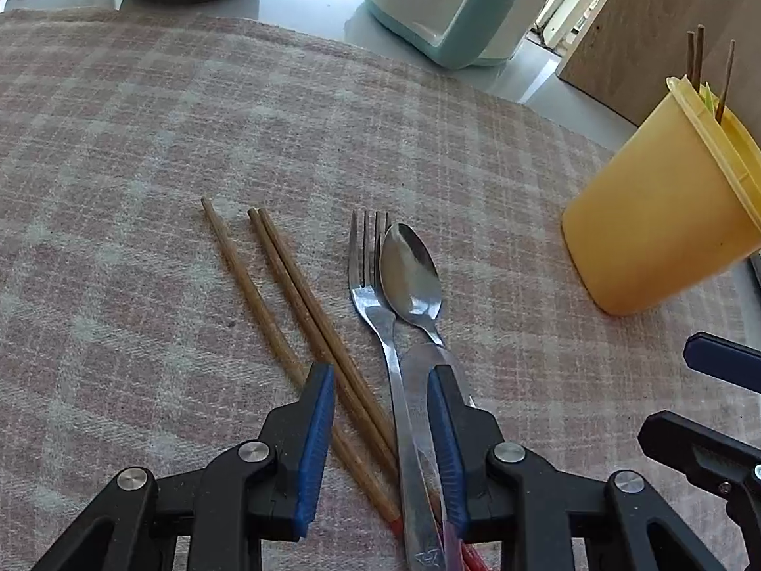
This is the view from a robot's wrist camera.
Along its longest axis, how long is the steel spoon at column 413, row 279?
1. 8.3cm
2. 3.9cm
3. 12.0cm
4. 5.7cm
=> 4.
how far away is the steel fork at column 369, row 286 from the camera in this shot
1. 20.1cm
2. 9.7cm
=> 1.
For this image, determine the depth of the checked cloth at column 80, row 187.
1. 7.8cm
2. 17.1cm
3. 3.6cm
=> 2.
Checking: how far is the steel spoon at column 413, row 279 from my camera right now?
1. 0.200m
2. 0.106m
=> 1.
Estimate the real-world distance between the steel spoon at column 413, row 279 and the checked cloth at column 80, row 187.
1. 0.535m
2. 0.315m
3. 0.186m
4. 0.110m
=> 3.
